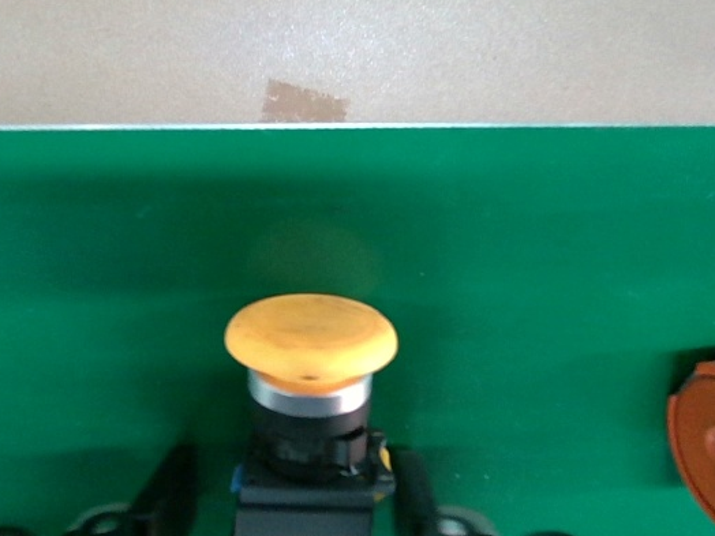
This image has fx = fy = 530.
**Question:** Distance of the surface at [273, 263] from the lens?
**Answer:** 13.0 cm

**Question:** Checking: how far is the surface at [231, 518] from my camera right now?
**Answer:** 14.4 cm

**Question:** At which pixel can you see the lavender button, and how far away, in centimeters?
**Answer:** not in view

